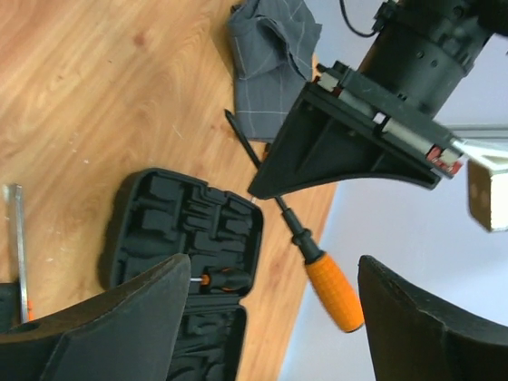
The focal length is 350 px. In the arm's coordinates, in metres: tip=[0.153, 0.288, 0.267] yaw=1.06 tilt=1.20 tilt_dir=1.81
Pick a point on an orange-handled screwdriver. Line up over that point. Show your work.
Orange-handled screwdriver: at (339, 299)
Spot straight below the gripper: left of the picture
Error right in the picture ~ 0.109 m
Error up in the picture ~ -0.060 m
Picture right, in the arm's axes = (cos(yaw), sin(yaw)) = (cos(1.06), sin(1.06)) = (0.489, 0.872)
Picture up, in the arm's axes = (-sin(yaw), cos(yaw)) = (-0.872, 0.489)
Move = error right * picture right + error up * picture up = 0.109 * (0.489, 0.872) + (-0.060) * (-0.872, 0.489) = (0.106, 0.066) m
New position = tip + move = (0.153, 0.288) + (0.106, 0.066) = (0.259, 0.354) m
Distance to move = sqrt(0.106**2 + 0.066**2) = 0.125 m
Lined up to begin with (within 0.02 m)? 0.125 >= 0.02, so no
